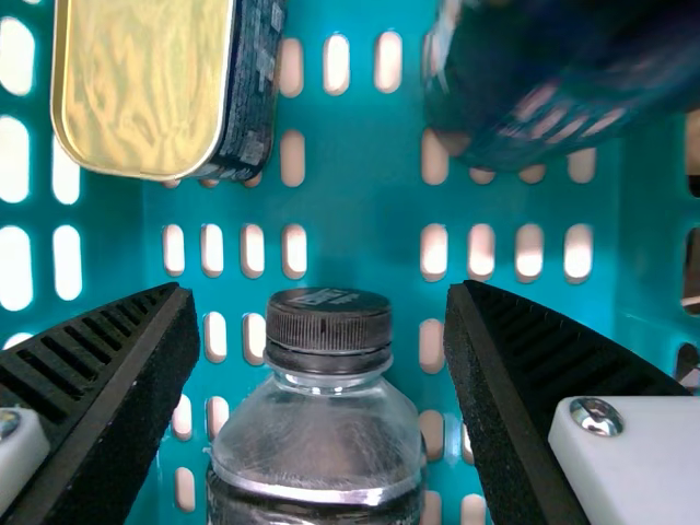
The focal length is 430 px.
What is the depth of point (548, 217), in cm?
16.1
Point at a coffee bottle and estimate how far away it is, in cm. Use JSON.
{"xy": [317, 438], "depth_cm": 11.7}
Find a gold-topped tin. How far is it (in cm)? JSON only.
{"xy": [149, 88], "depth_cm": 12.5}
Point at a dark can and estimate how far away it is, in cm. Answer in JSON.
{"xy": [547, 88], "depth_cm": 6.6}
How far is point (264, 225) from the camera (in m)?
0.18
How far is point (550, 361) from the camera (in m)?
0.09
